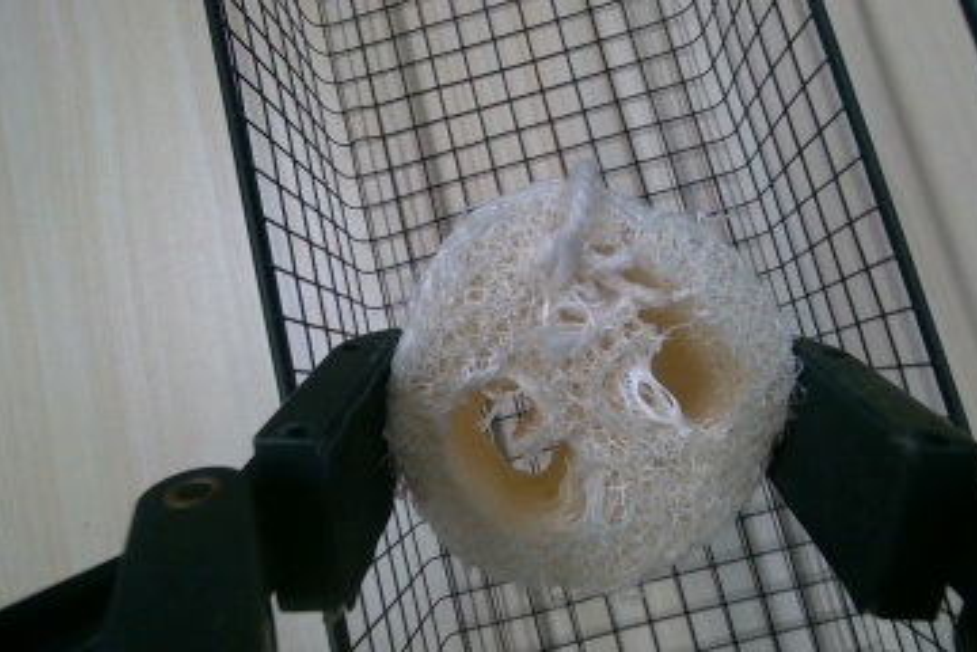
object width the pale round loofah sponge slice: 49 mm
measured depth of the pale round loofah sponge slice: 72 mm
